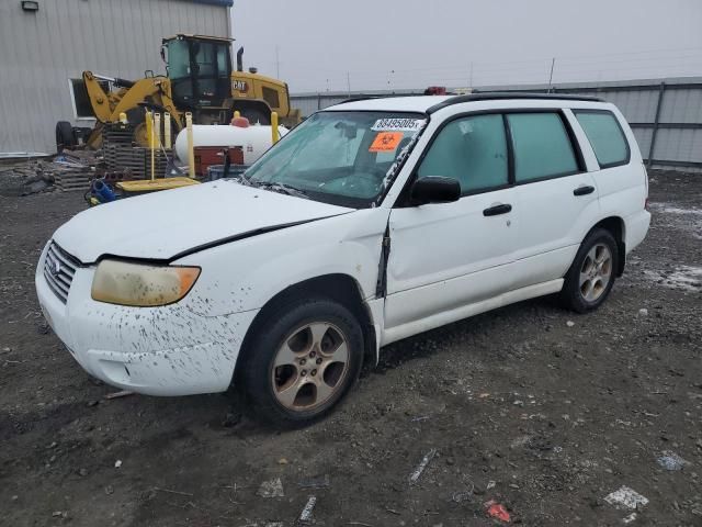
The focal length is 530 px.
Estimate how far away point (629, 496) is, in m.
2.418
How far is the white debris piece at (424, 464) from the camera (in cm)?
263.7
